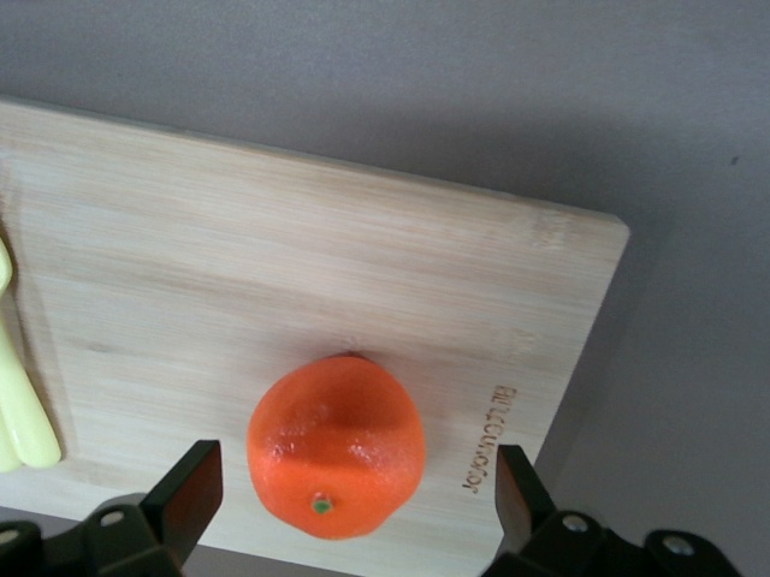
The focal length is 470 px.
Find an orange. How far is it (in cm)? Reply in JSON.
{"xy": [335, 439], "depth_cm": 17.7}
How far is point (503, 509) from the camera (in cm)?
14.1
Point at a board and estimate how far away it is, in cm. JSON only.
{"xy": [190, 267], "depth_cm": 20.4}
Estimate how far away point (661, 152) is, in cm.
18.3
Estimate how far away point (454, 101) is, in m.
0.18
